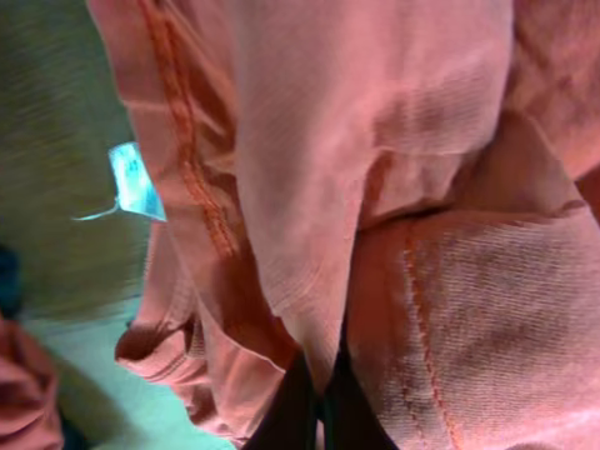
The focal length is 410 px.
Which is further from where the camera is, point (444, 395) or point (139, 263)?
point (139, 263)

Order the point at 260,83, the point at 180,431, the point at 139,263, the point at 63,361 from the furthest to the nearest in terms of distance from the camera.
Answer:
the point at 180,431, the point at 63,361, the point at 139,263, the point at 260,83

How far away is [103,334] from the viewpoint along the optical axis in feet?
0.687

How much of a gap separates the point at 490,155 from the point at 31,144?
0.515ft

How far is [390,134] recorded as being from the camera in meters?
0.099

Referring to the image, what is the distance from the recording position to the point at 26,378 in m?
0.167

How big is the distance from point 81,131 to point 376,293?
0.119m

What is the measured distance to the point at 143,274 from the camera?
183 mm

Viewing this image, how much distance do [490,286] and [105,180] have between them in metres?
0.138

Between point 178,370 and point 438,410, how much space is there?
0.119m

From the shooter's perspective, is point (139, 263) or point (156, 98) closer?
point (156, 98)

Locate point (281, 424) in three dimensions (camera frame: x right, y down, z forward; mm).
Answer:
(-3, 30, 62)

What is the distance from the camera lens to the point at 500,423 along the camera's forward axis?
89 mm

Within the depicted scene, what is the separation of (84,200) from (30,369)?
74 millimetres

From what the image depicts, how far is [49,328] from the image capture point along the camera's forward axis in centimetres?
21.2

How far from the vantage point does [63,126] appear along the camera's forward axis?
14.8cm

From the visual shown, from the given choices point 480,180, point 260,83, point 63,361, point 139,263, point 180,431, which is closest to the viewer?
point 260,83

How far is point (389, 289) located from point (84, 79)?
0.390ft

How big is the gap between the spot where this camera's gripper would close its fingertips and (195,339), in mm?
83

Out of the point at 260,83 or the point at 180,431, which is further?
the point at 180,431

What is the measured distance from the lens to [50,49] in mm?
133

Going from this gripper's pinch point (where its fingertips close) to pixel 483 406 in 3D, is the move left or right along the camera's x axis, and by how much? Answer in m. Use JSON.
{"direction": "right", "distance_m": 0.036}

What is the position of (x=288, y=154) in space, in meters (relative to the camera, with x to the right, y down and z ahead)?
(-0.002, -0.015, 0.087)

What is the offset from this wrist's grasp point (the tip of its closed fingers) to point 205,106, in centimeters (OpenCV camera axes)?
(-3.1, -6.6, 1.7)

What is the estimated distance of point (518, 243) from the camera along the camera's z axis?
0.093 m

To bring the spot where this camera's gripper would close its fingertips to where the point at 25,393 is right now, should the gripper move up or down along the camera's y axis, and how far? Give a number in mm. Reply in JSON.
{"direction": "down", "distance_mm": 32}

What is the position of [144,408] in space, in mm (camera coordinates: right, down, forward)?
(-91, 108, 244)
